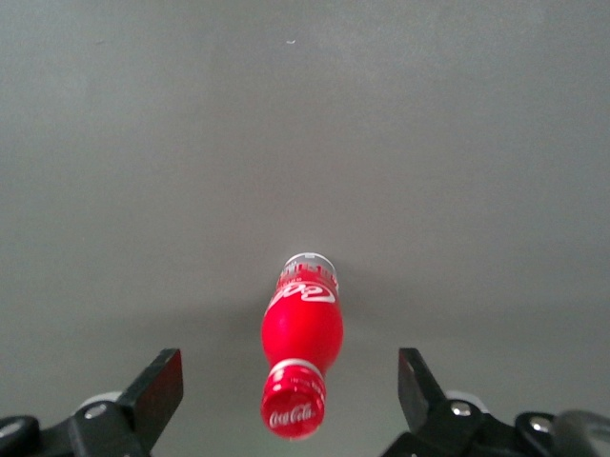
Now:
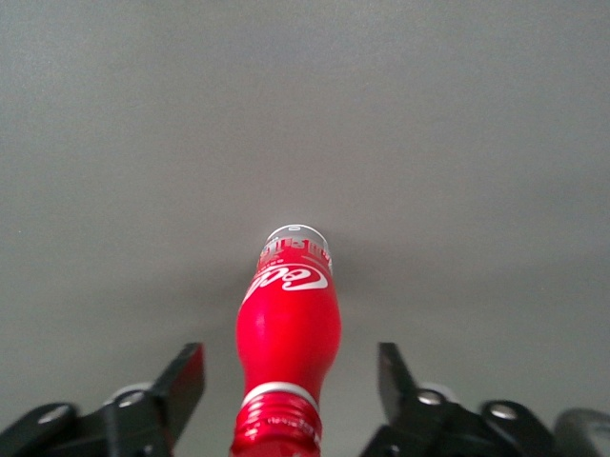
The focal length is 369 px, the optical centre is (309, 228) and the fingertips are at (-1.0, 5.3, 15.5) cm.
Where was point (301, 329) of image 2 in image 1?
[313, 329]
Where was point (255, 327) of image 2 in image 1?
[278, 325]
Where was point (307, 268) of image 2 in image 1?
[320, 286]
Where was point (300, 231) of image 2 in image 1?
[314, 259]
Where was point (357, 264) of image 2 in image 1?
[360, 291]
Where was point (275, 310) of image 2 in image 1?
[295, 314]
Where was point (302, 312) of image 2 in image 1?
[315, 317]
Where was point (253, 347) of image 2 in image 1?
[276, 339]
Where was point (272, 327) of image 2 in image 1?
[291, 325]
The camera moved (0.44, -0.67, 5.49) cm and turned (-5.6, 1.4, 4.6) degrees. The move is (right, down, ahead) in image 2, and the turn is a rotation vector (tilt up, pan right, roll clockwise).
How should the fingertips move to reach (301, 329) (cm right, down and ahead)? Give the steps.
Same point in image 1: (313, 329)
Lens distortion: small
With the camera's turn undone = (313, 329) rotated by (5.6, -1.4, -4.6) degrees = (310, 291)
Parallax in y = 291 - 329 = -38 px
Pixels from centre = 291 - 228 = 63 px
Depth = (focal length * move down - pixels from centre * move ahead) / parallax = (369 * (-0.67) - 63 * 5.49) / (-38) = (-247.23 - 345.87) / (-38) = -593.1 / (-38) = 15.6 cm
Right of the camera = (x - centre x) * depth / focal length = (301 - 309) * 15.6 / 369 = -0.3 cm
Down from the camera = (y - centre y) * depth / focal length = (329 - 228) * 15.6 / 369 = 4.3 cm
Offset = (right, down, depth) - fingertips = (-0.3, 4.3, 15.6) - (-1.0, 5.3, 15.5) = (0.7, -1.0, 0.1) cm
Between the fingers? yes
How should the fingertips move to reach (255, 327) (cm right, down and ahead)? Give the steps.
Same point in image 1: (278, 325)
Lens distortion: small
With the camera's turn undone = (278, 325) rotated by (5.6, -1.4, -4.6) degrees = (276, 290)
Parallax in y = 290 - 327 = -37 px
Pixels from centre = 290 - 228 = 62 px
Depth = (focal length * move down - pixels from centre * move ahead) / parallax = (369 * (-0.67) - 62 * 5.49) / (-37) = (-247.23 - 340.38) / (-37) = -587.61 / (-37) = 15.9 cm
Right of the camera = (x - centre x) * depth / focal length = (255 - 309) * 15.9 / 369 = -2.3 cm
Down from the camera = (y - centre y) * depth / focal length = (327 - 228) * 15.9 / 369 = 4.3 cm
Offset = (right, down, depth) - fingertips = (-2.3, 4.3, 15.9) - (-1.0, 5.3, 15.5) = (-1.3, -1.0, 0.4) cm
Between the fingers? maybe
